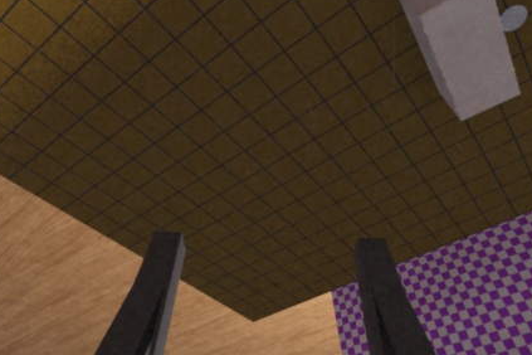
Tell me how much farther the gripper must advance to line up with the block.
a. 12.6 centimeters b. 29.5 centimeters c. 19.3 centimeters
a
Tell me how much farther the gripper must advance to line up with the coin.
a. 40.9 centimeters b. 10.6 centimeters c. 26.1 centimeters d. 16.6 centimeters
d
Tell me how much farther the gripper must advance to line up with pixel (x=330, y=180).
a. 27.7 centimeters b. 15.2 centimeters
b
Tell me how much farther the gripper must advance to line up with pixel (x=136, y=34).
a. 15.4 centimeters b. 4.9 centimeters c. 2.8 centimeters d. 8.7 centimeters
a
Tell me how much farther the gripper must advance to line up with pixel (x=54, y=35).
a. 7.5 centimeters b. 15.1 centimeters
b
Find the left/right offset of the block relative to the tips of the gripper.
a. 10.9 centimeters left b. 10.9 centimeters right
b
